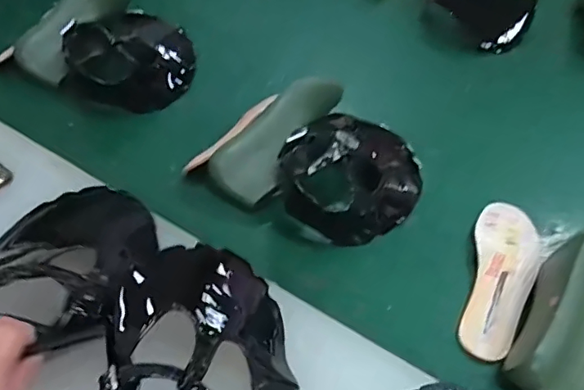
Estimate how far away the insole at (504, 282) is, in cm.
53.2
